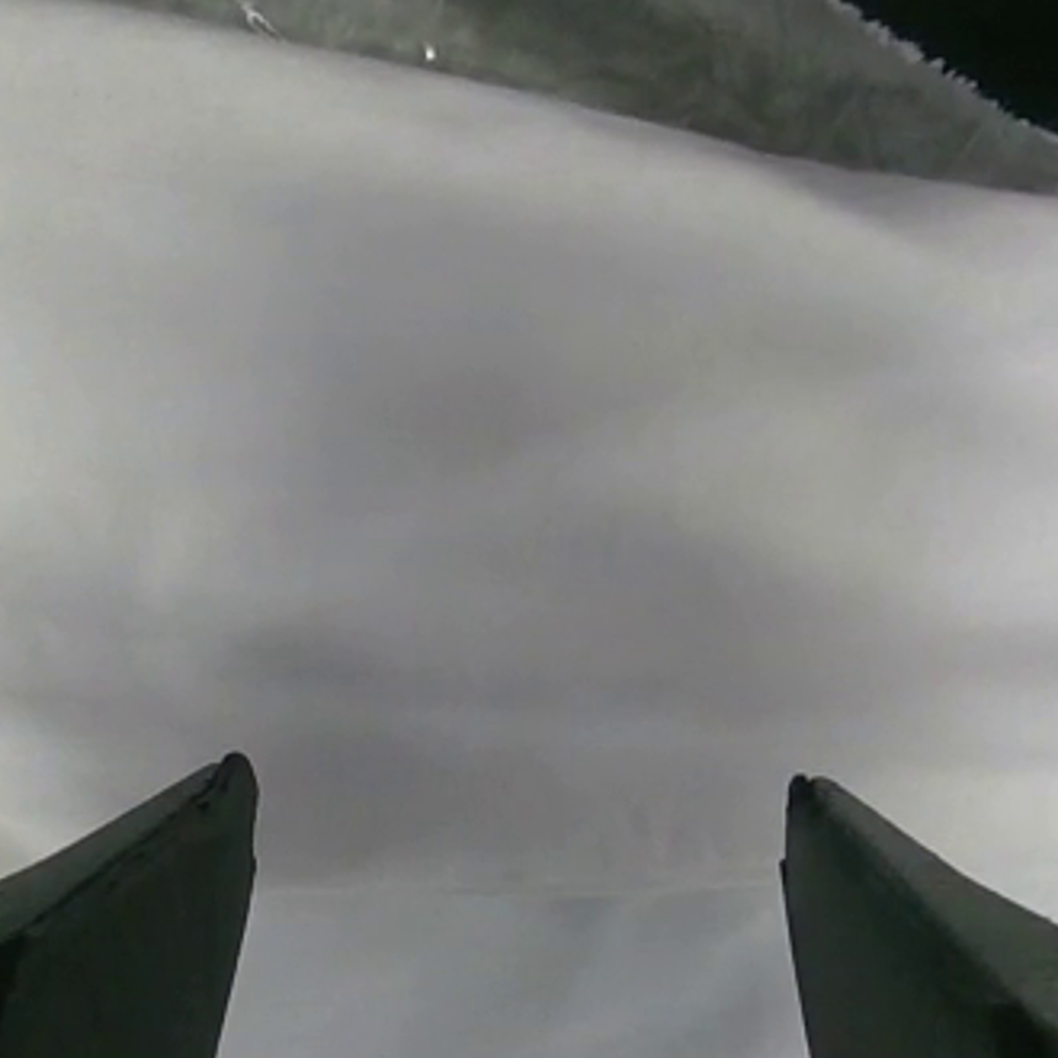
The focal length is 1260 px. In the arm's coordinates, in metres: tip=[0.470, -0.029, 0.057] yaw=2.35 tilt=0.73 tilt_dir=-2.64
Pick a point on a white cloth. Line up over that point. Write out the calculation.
White cloth: at (540, 472)
Where the gripper would land: (465, 718)
Gap right in the picture: about 0.011 m
Gap up in the picture: about 0.035 m
Picture right, in the arm's axes = (cos(yaw), sin(yaw)) = (cos(2.35), sin(2.35)) = (-0.703, 0.711)
Picture up, in the arm's axes = (-sin(yaw), cos(yaw)) = (-0.711, -0.703)
Move = gap right * picture right + gap up * picture up = 0.011 * (-0.703, 0.711) + 0.035 * (-0.711, -0.703) = (-0.033, -0.017) m
Goal = tip + move = (0.470, -0.029) + (-0.033, -0.017) = (0.437, -0.046) m
Length of the move = sqrt((-0.033)^2 + (-0.017)^2) = 0.037 m
Lined up before the move (within 0.02 m)? 0.037 >= 0.02, so no
